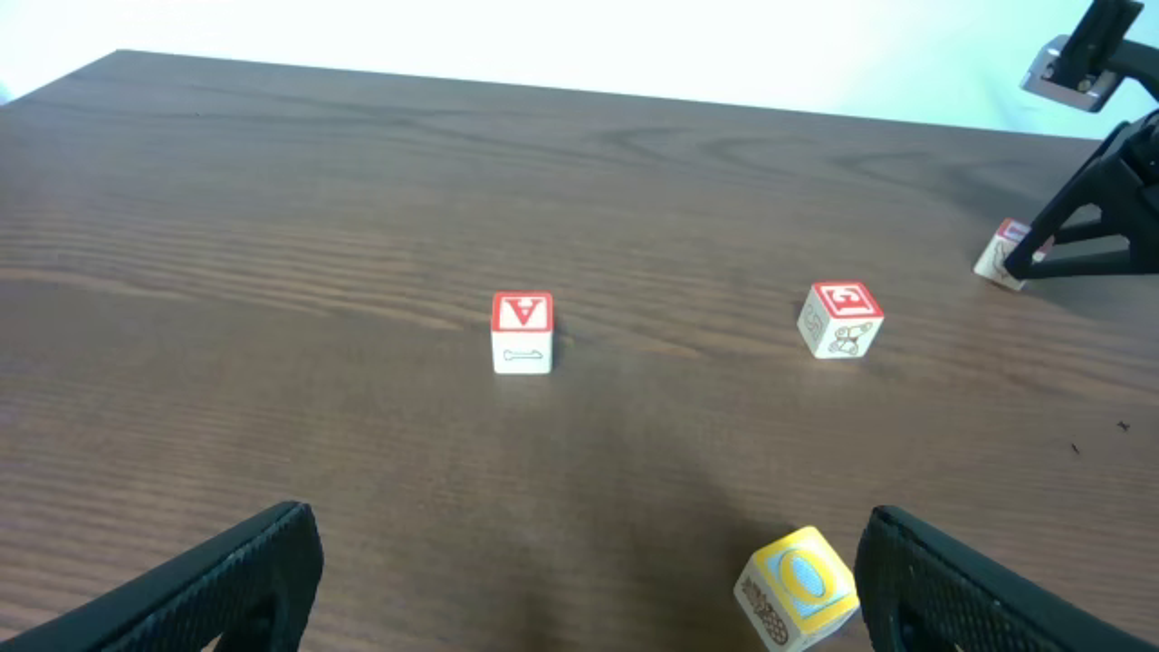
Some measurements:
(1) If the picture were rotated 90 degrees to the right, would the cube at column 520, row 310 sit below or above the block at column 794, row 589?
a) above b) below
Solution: a) above
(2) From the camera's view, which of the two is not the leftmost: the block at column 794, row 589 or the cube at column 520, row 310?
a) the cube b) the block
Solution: b) the block
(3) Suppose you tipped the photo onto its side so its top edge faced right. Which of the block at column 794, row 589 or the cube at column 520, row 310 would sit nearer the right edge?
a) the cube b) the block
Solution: a) the cube
